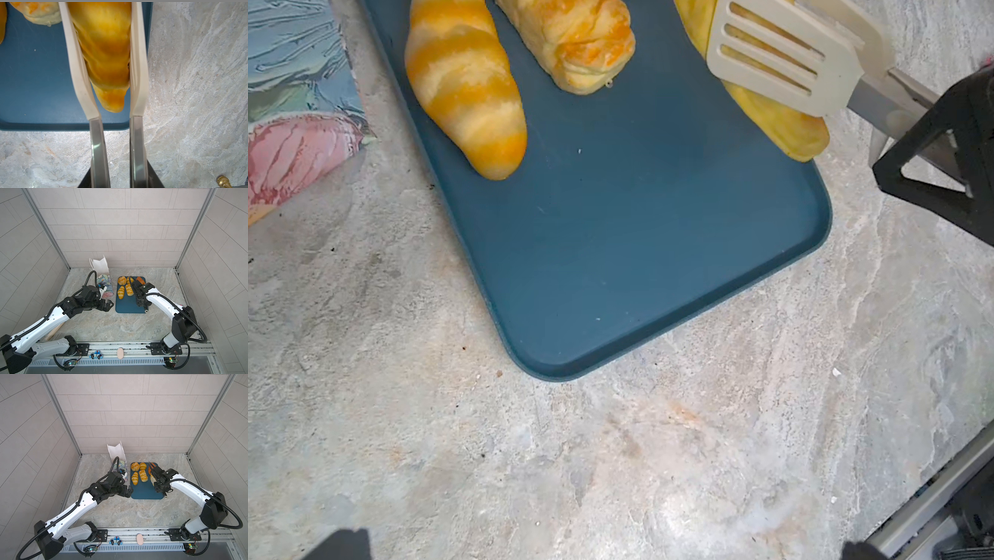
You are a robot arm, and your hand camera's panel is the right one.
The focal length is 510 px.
Prompt: Tell me how far into the scene the blue tray at column 613, row 253 sits, measured from the camera.
A: 17.4 centimeters B: 65.3 centimeters C: 33.7 centimeters D: 9.0 centimeters
Response: C

Prompt: Compare pixel column 952, row 410 with pixel column 350, row 478: which one is closer to the camera?
A: pixel column 350, row 478 B: pixel column 952, row 410
Response: A

Prompt: What's the straight distance from pixel column 678, row 153 over to the blue tray at column 613, row 253?
A: 18.4 centimeters B: 79.5 centimeters C: 8.8 centimeters D: 38.2 centimeters
Response: C

Prompt: What margin of depth does pixel column 540, row 238 have over pixel column 888, row 169?
A: 7.6 centimeters B: 3.5 centimeters
Response: A

Prompt: Of the two, pixel column 289, row 399 and pixel column 678, row 153, which one is farther back?
A: pixel column 289, row 399 B: pixel column 678, row 153
Response: B

